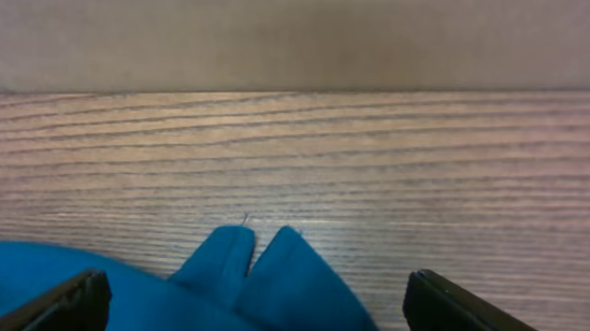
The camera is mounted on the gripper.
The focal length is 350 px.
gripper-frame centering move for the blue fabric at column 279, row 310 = right 10 mm, down 50 mm
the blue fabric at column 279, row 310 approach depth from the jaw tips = 38 mm
